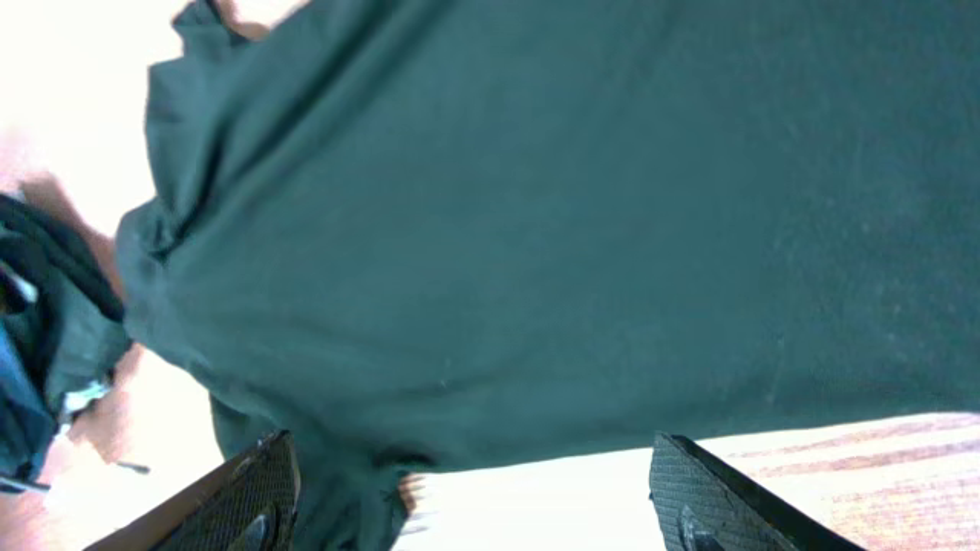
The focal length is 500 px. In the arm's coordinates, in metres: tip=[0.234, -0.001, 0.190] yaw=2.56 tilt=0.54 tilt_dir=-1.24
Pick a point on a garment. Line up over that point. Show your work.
Garment: pixel (539, 230)
Spot straight below the gripper: (642, 302)
Offset right in the picture ≈ -0.062 m
Offset up in the picture ≈ 0.038 m
Picture right, in the arm's axes = (cos(yaw), sin(yaw)) = (cos(2.56), sin(2.56)) = (-0.836, 0.549)
Picture up, in the arm's axes = (-sin(yaw), cos(yaw)) = (-0.549, -0.836)
Move = offset right · picture right + offset up · picture up = -0.062 · (-0.836, 0.549) + 0.038 · (-0.549, -0.836) = (0.031, -0.066) m
Target = tip + move = (0.234, -0.001) + (0.031, -0.066) = (0.265, -0.067) m
Distance to move = √(0.031² + (-0.066)²) = 0.073 m
Already lined up (within 0.02 m)? 0.073 ≥ 0.02, so no
